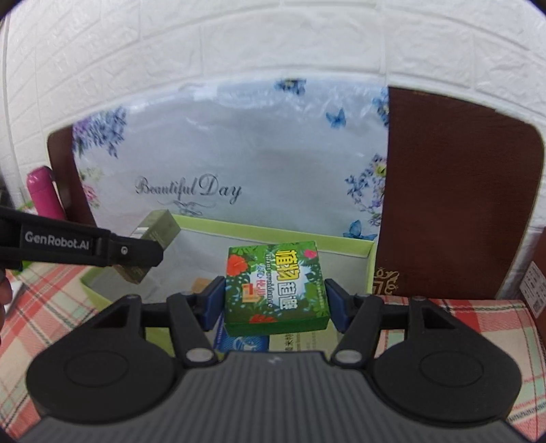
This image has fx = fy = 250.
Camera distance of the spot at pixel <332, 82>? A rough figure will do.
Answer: about 21 centimeters
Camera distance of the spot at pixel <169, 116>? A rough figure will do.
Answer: about 26 centimeters
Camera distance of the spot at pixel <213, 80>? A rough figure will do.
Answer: about 25 centimeters
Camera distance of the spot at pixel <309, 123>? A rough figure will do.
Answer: about 23 centimeters
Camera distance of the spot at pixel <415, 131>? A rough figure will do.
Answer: about 20 centimeters
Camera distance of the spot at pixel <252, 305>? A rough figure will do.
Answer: about 13 centimeters
